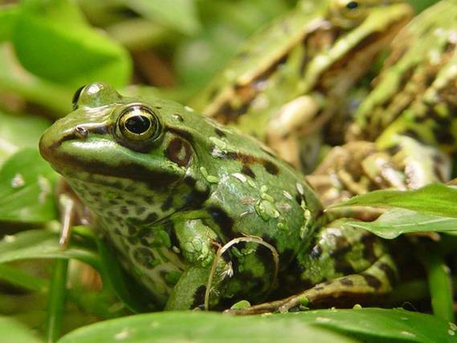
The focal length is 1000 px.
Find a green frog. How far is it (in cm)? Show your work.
Location: (206, 209)
Edge pixels: (51, 127), (381, 293)
Apparent size = sqrt((381 - 51)^2 + (293 - 127)^2) = 369 px
Actual size: about 7.1 cm
Distance = focal length * actual size / apparent size = 1000 * 7.1 / 369 = 19.2 cm
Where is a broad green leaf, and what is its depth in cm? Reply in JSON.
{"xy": [422, 201], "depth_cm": 17.2}
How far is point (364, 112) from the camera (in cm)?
25.4
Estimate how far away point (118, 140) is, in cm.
18.4
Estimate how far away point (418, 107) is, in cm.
23.7
